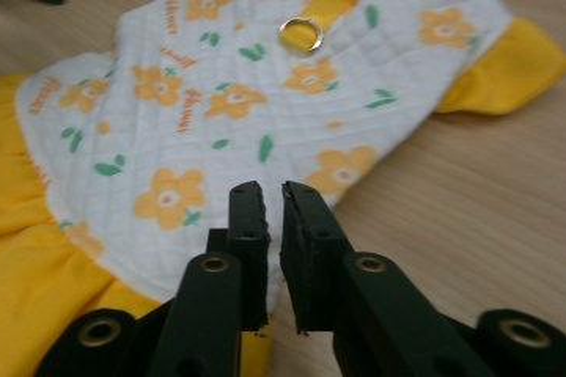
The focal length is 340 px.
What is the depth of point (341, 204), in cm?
14.7
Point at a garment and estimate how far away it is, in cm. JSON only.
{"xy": [10, 275], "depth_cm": 12.5}
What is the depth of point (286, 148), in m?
0.145
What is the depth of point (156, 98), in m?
0.179
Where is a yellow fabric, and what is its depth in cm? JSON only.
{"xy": [525, 63], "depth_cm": 16.0}
